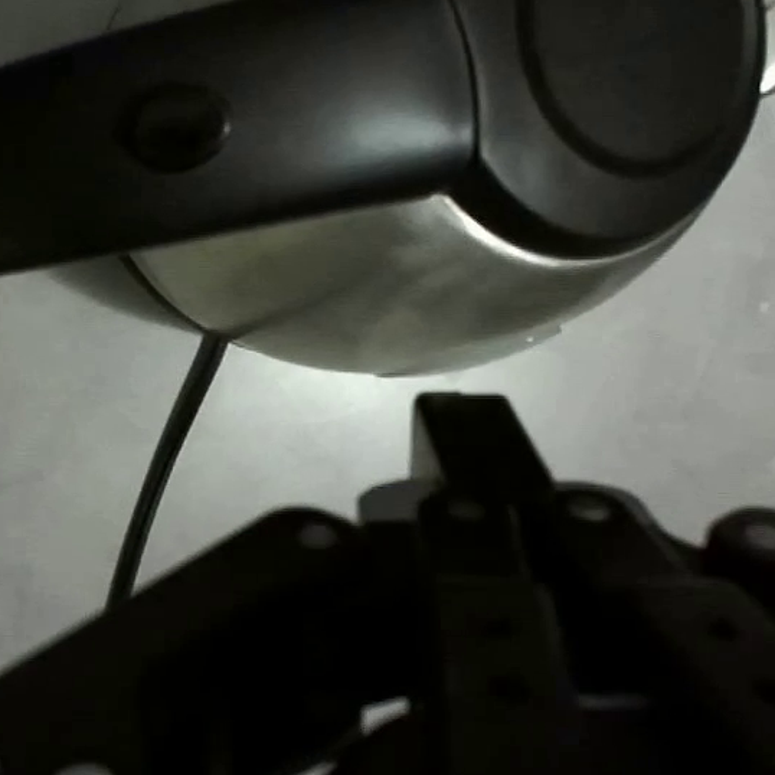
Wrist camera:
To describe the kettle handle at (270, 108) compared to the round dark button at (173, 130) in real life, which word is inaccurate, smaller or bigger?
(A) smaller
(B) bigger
(A) smaller
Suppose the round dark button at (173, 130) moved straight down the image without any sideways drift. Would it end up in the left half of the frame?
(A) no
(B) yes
(B) yes
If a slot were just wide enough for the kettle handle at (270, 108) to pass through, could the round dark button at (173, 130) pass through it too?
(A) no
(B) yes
(B) yes
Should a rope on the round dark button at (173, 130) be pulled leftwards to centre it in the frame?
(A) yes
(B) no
(B) no
